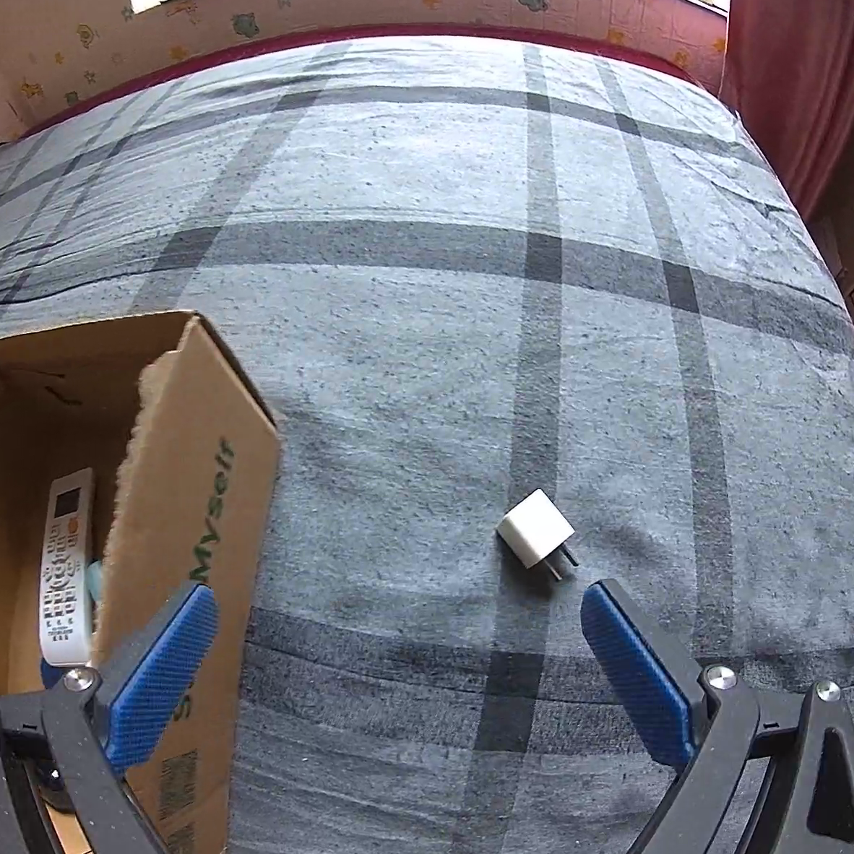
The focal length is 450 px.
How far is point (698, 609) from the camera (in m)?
0.198
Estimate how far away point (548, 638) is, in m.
0.207
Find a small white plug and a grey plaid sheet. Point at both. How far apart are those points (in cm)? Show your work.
Small white plug: pixel (532, 529), depth ≈ 21.2 cm
Grey plaid sheet: pixel (488, 272), depth ≈ 29.8 cm
Offset in the image plane ≈ 16.9 cm
Depth offset = 29.8 - 21.2 = 8.6 cm
Straight-line distance = √(offset in the image plane² + depth offset²) = √(16.9² + 8.6²) = 19.0 cm
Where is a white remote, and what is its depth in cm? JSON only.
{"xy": [63, 610], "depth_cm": 20.4}
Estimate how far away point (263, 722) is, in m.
0.198
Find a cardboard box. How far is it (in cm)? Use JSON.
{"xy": [147, 402], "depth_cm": 13.7}
